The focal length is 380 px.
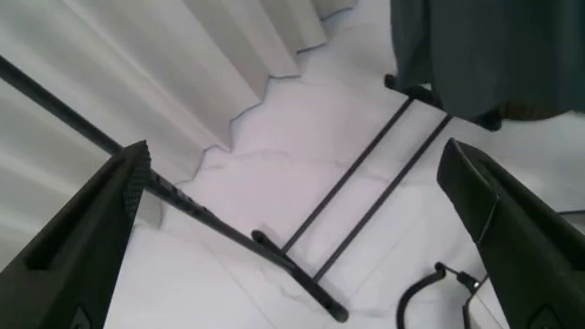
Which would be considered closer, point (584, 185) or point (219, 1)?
point (584, 185)

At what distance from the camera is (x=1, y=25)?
834mm

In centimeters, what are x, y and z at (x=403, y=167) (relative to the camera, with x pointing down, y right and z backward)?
(1.0, 33.6, -119.1)

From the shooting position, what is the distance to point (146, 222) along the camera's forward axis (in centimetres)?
139.7

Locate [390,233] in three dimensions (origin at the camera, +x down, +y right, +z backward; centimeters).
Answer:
(19.8, 27.8, -111.4)

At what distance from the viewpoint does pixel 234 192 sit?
139.4 centimetres

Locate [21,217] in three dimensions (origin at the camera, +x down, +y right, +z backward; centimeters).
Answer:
(16.5, -83.0, -109.9)

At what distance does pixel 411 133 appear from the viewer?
4.084 feet

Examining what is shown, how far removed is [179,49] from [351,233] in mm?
799

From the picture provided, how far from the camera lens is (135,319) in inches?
50.72

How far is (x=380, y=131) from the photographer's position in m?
1.290

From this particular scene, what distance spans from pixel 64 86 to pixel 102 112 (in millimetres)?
139

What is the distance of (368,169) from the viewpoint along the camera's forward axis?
1238 millimetres

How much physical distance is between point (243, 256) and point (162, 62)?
681 mm

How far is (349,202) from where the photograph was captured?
1.203 meters

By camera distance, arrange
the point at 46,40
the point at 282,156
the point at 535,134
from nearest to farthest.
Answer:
the point at 46,40, the point at 535,134, the point at 282,156

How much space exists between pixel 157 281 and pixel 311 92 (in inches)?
35.46

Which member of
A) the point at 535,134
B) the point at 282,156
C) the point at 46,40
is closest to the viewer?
the point at 46,40

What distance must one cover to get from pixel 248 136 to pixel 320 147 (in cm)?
30.6

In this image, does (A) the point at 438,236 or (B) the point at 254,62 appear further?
(B) the point at 254,62

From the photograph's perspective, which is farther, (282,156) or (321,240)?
(282,156)

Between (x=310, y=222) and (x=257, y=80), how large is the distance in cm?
61.3

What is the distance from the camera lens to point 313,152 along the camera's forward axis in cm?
135.2
